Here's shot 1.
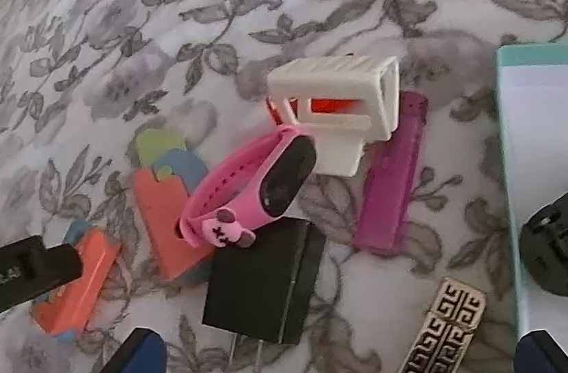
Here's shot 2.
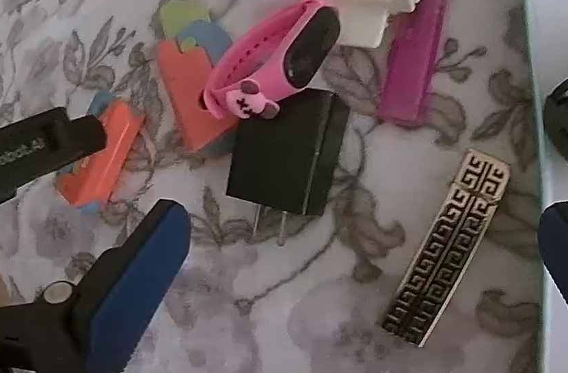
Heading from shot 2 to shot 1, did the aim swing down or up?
Up.
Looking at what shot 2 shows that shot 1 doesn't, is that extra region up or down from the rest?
Down.
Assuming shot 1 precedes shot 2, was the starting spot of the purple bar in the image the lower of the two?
Yes.
